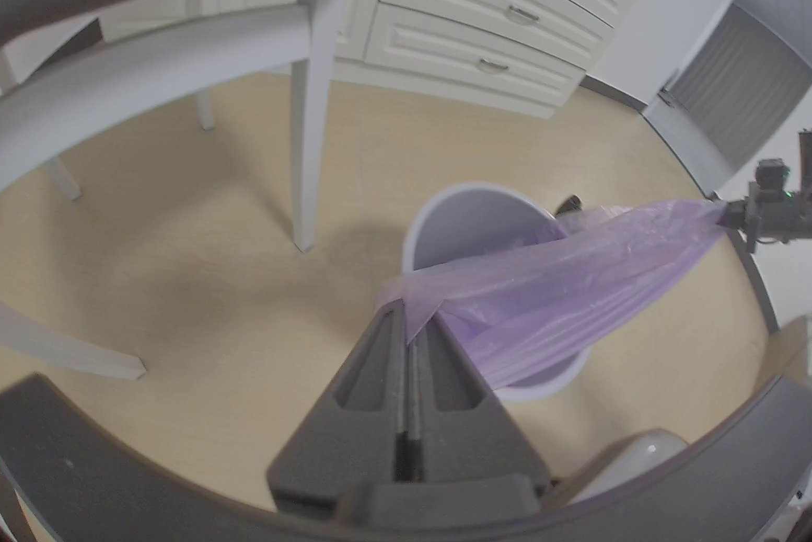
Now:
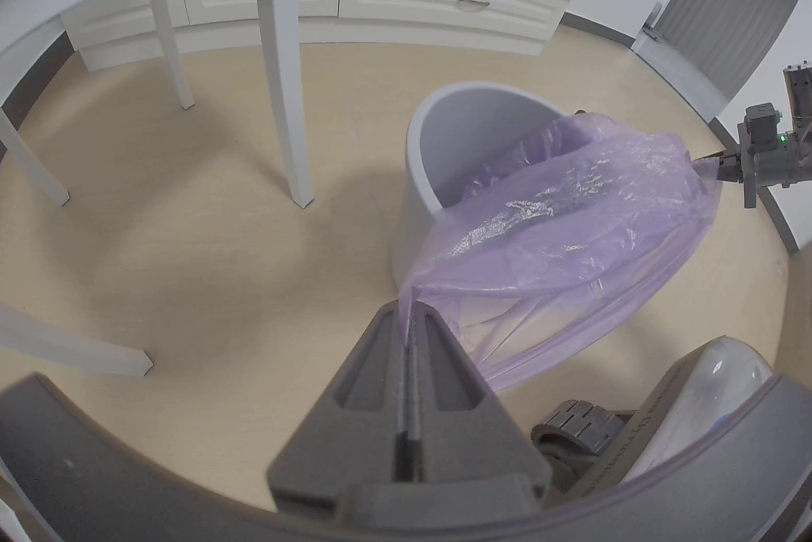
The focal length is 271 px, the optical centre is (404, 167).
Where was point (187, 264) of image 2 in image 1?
[191, 285]
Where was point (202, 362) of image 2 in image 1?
[193, 376]
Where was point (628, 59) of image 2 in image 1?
[637, 125]
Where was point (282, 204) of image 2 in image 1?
[284, 245]
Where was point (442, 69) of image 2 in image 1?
[453, 126]
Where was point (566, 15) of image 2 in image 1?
[585, 78]
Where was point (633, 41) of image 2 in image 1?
[645, 106]
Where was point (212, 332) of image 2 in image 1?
[206, 351]
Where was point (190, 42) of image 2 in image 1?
hidden
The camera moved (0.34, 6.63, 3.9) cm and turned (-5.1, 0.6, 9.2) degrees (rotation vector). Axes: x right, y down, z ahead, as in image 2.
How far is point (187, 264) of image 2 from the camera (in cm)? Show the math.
Match in image 1: (191, 285)
Lens distortion: too large to triangulate
Depth by eye ≈ 30.4 cm
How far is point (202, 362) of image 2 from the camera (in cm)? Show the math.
Match in image 1: (193, 376)
Lens distortion: too large to triangulate
Depth by eye ≈ 23.6 cm
